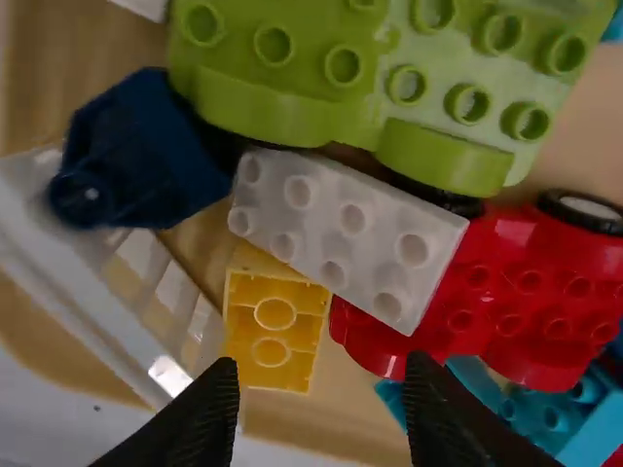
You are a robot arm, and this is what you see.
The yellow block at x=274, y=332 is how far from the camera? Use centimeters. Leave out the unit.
12.5

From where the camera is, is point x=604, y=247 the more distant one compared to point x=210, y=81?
Yes

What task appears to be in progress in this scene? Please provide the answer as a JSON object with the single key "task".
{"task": "picking up toy building blocks with a gripper"}

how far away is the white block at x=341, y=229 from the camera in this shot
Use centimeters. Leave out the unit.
10.0

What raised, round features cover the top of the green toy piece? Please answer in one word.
Studs

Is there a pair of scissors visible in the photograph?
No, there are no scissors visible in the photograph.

